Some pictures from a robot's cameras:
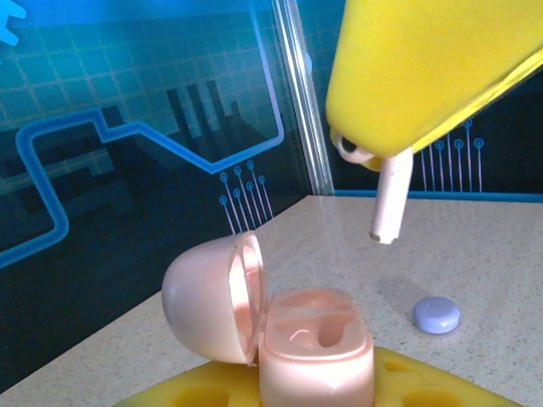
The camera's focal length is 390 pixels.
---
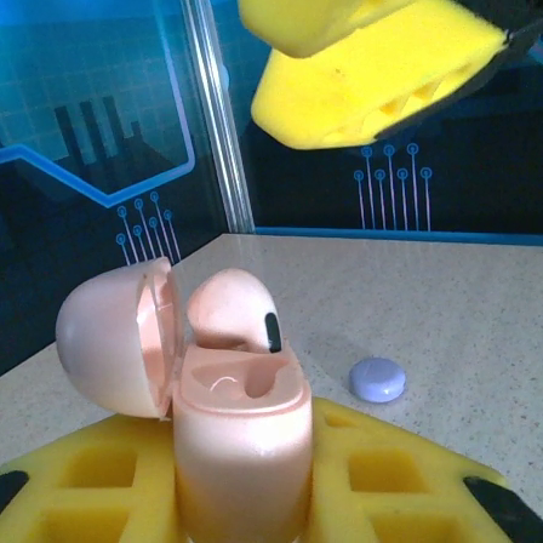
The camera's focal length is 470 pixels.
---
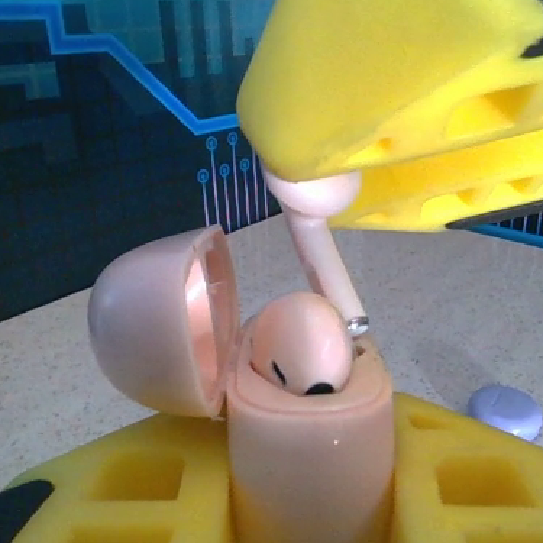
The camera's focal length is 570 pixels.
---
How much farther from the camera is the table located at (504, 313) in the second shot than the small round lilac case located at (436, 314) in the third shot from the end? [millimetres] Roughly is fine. 85 mm
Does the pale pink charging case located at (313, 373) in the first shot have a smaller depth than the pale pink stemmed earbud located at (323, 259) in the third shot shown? Yes
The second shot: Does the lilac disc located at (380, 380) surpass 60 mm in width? No
